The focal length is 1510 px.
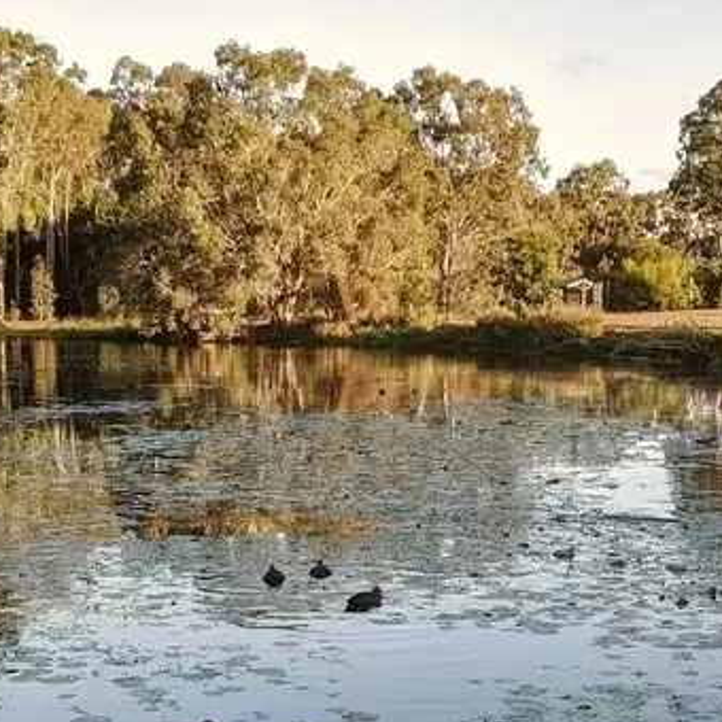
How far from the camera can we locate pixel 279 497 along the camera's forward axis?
2341cm

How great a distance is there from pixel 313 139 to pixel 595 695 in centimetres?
6851

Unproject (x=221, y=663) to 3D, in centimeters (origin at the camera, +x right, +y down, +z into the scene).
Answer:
(-121, 263, 1295)

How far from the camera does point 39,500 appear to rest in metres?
23.1

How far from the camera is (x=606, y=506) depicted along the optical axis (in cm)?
2233

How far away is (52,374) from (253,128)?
2492cm

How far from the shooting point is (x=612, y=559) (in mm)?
17832

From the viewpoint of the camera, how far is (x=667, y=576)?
55.0 ft

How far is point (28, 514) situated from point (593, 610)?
9563 mm

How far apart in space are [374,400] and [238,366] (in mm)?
18176

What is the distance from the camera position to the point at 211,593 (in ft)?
52.6

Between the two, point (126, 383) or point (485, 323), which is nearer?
point (126, 383)

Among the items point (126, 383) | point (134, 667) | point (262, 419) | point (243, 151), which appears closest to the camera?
point (134, 667)

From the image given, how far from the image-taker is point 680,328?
63013 millimetres

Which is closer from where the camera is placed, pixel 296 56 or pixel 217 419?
pixel 217 419

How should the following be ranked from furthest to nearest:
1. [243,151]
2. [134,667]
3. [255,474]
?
[243,151]
[255,474]
[134,667]

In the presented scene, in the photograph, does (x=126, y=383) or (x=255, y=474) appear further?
(x=126, y=383)

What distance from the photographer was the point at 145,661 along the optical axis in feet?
42.6

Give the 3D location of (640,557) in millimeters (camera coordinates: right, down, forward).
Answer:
(3379, 2374, 18063)

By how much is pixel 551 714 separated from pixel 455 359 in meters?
55.2

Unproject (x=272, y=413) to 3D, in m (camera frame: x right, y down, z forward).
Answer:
(-2.27, 1.37, 39.02)

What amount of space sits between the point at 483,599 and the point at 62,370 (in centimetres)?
4401

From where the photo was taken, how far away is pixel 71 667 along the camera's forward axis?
12.7 m
